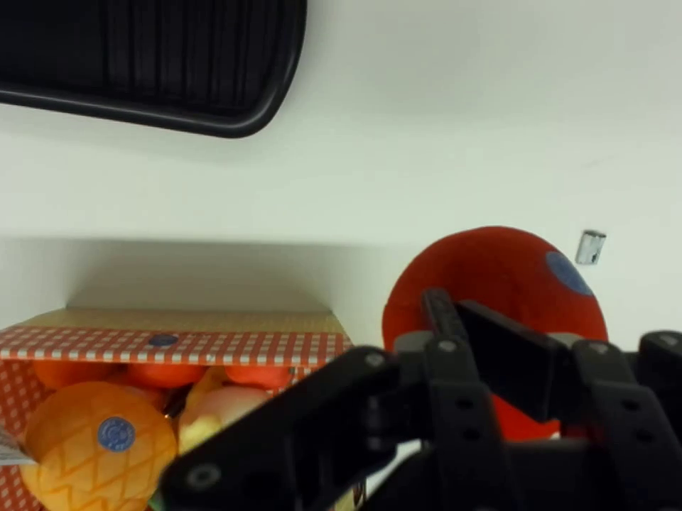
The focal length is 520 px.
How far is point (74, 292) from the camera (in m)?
0.419
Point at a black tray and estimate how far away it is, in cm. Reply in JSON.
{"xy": [177, 64], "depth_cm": 35.2}
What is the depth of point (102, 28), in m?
0.344
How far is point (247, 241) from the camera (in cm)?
40.3
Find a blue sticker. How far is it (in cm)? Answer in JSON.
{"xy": [116, 430], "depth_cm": 33.6}
